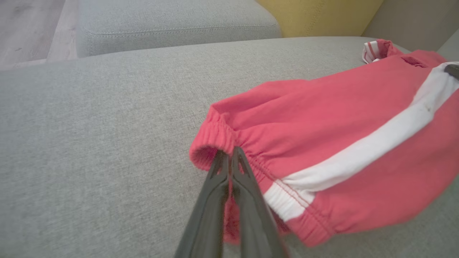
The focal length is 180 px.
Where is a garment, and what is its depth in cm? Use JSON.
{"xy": [346, 135], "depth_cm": 11.6}
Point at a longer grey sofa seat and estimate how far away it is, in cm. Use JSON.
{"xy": [123, 25], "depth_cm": 36.6}
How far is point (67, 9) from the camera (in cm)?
116.6
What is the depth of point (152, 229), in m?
0.111
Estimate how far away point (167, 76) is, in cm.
21.2
